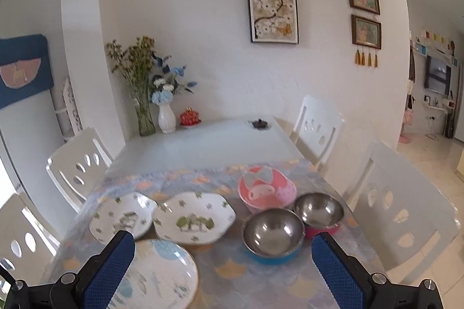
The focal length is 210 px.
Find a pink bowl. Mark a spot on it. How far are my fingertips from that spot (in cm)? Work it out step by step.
Where the fingertips would meet: at (222, 231), depth ≈ 12.9 cm
Pink bowl: at (263, 188), depth ≈ 54.5 cm
Ahead = object depth - fingertip depth = 54.5 - 12.9 = 41.6 cm
Right of the fingertips ≈ 11.1 cm
Down from the fingertips ≈ 0.5 cm
Total distance = sqrt(ahead^2 + right^2 + down^2) = sqrt(41.6^2 + 11.1^2 + 0.5^2) = 43.1 cm
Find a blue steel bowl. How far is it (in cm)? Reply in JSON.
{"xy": [273, 235], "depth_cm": 41.2}
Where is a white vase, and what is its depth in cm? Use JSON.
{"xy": [166, 118], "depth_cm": 102.2}
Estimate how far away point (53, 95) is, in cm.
96.0
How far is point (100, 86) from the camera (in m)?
0.830
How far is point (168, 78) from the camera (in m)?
0.971
